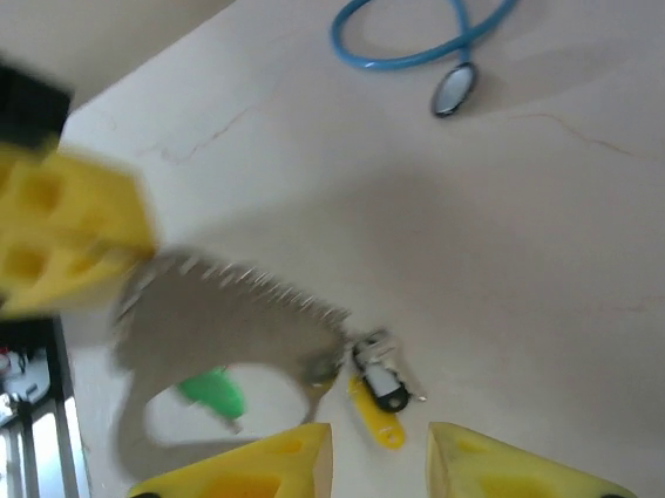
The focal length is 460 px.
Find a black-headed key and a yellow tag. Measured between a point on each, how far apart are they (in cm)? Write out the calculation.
Black-headed key: pixel (384, 383), depth ≈ 26.9 cm
Yellow tag: pixel (379, 425), depth ≈ 25.9 cm
Gap across the image ≈ 2.2 cm
Depth gap = 26.9 - 25.9 = 1.0 cm
Straight-line distance = √(gap across the image² + depth gap²) = √(2.2² + 1.0²) = 2.4 cm
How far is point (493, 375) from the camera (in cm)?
26.0
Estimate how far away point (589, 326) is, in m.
0.257
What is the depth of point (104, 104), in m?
0.529
